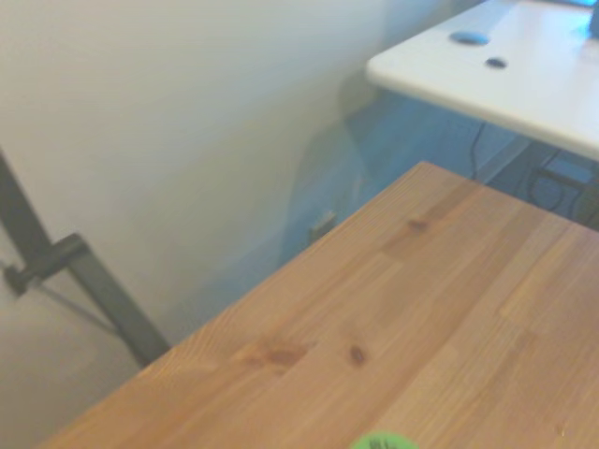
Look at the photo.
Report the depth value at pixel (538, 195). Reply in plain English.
Looks like 76.0 inches.

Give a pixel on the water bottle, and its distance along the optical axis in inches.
I don't see the water bottle anywhere in the frame.

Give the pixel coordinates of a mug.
I don't see the mug anywhere in the frame.

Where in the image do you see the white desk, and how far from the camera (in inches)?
(505, 65), 36.4 inches

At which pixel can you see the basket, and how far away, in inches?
I don't see the basket anywhere in the frame.

